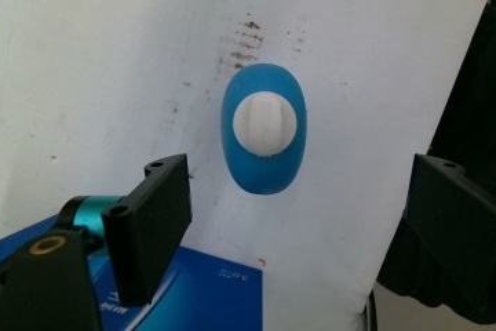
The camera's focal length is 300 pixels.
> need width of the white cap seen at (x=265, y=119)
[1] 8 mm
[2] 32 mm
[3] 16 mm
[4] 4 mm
[2] 32 mm
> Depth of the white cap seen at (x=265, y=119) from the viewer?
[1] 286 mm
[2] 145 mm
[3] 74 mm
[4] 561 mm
[2] 145 mm
